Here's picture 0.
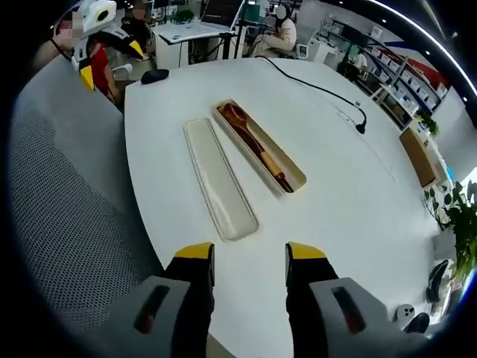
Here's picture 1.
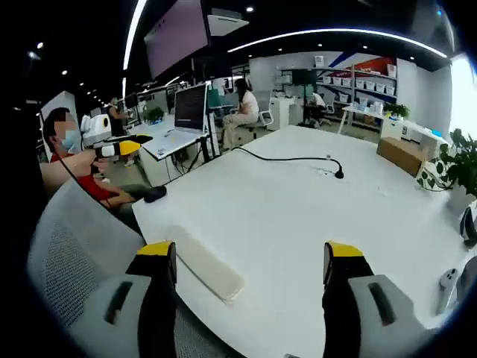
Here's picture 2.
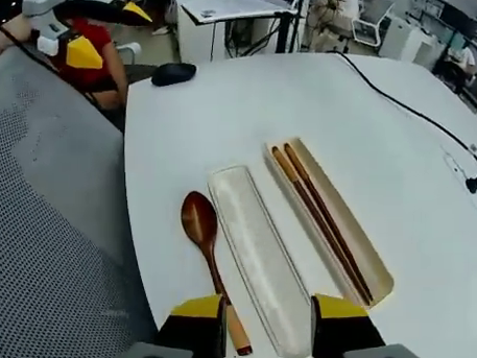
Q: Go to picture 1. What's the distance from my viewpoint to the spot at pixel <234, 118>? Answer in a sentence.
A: From the lens, the spot at pixel <234, 118> is about 246.3 cm away.
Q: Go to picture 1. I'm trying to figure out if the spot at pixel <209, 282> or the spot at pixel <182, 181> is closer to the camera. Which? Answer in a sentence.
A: Checking the spot at pixel <209, 282> against the spot at pixel <182, 181>, the one with less depth is the spot at pixel <209, 282>.
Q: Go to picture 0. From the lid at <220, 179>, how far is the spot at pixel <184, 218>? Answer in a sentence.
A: The segment joining the lid at <220, 179> and the spot at pixel <184, 218> has a length of 8.1 cm.
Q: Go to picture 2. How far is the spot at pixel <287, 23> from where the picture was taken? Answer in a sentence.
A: The spot at pixel <287, 23> lies at roughly 61.6 cm from the camera.
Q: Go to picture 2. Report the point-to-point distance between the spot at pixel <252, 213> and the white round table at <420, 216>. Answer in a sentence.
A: Measured point to point, the spot at pixel <252, 213> and the white round table at <420, 216> are 25.7 cm apart.
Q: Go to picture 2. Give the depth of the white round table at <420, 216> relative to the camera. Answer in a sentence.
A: The white round table at <420, 216> appears at a camera distance of 24.7 cm.
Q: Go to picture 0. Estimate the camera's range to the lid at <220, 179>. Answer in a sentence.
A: The scene depth at the lid at <220, 179> is 24.4 cm.
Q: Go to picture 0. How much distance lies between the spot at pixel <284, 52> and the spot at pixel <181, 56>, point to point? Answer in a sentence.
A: The estimated distance from the spot at pixel <181, 56> to the spot at pixel <284, 52> is 154.1 cm.
